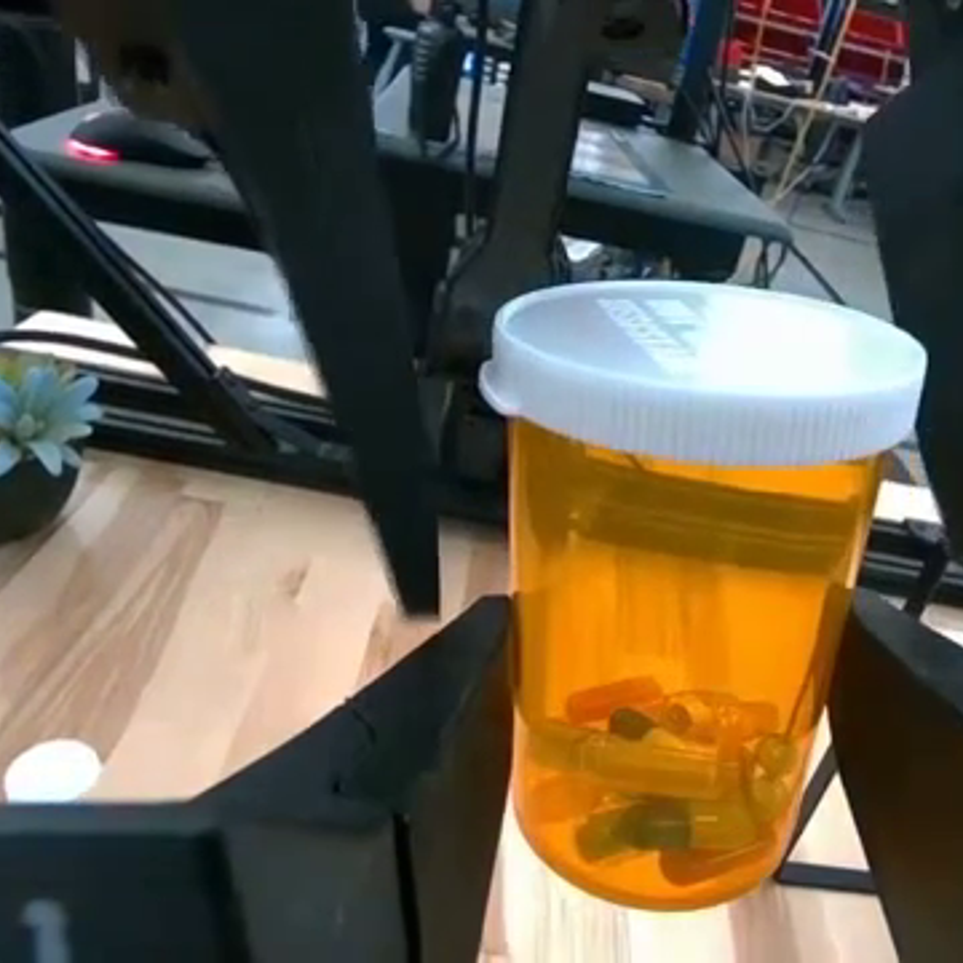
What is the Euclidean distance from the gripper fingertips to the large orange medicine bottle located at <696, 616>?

Roughly 0.023 m.

